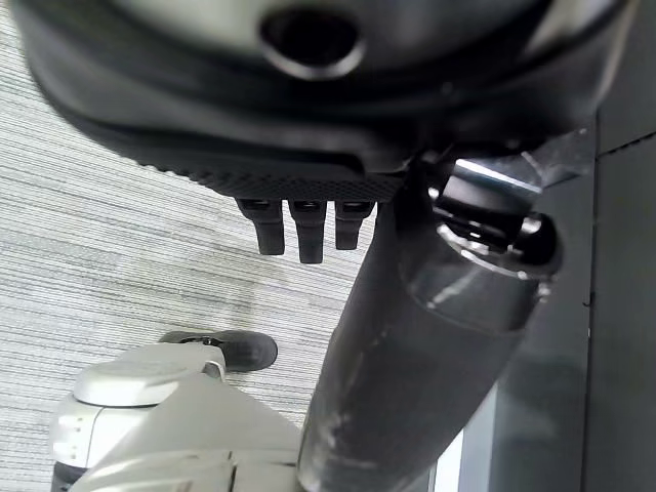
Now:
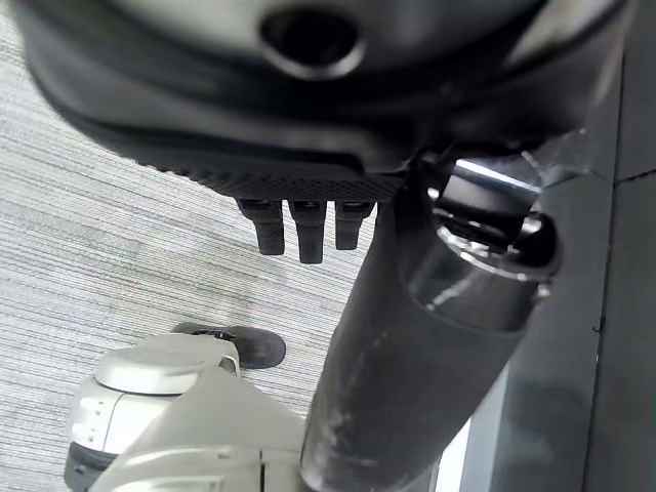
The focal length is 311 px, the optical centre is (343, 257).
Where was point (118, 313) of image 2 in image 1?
[102, 327]
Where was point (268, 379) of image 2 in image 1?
[261, 381]
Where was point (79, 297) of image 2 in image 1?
[61, 315]
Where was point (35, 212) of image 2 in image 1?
[9, 232]
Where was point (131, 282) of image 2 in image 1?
[113, 295]
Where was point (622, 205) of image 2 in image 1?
[604, 178]
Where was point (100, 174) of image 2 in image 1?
[72, 188]
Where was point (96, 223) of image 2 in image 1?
[72, 238]
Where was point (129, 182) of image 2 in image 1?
[103, 194]
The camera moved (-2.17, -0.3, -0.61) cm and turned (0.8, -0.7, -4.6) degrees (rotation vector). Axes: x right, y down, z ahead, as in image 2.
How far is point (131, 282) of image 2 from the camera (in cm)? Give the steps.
Same point in image 1: (113, 295)
Lens distortion: small
With the camera's turn undone = (113, 295) rotated by (-0.8, 0.7, 4.6) degrees = (116, 281)
Parallax in x = 116 - 131 = -15 px
Pixels from centre = 116 - 343 = -227 px
Depth = (focal length * move right - pixels from centre * move ahead) / parallax = (311 * (-2.17) - (-227) * (-0.61)) / (-15) = (-674.87 - 138.47) / (-15) = -813.34 / (-15) = 54.2 cm
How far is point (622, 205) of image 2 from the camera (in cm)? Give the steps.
Same point in image 1: (604, 178)
Lens distortion: small
With the camera's turn undone = (604, 178) rotated by (-0.8, 0.7, 4.6) degrees = (615, 203)
Parallax in x = 615 - 622 = -7 px, too small to triangulate
Depth: about 69.8 cm
